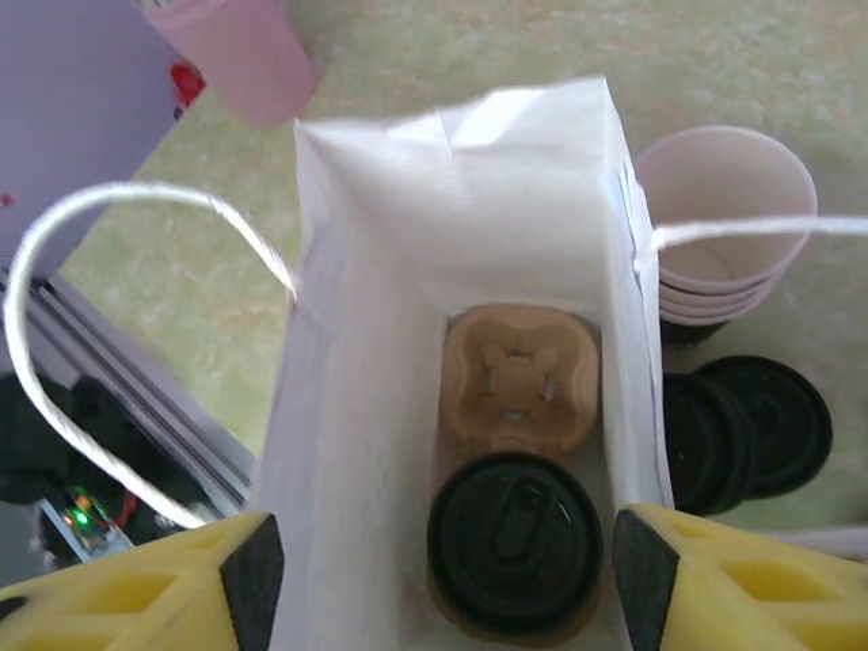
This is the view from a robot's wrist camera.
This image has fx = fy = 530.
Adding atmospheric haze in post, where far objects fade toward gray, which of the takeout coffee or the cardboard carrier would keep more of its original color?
the takeout coffee
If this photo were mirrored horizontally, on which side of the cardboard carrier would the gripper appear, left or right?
right
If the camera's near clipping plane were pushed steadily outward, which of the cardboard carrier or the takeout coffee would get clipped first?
the takeout coffee
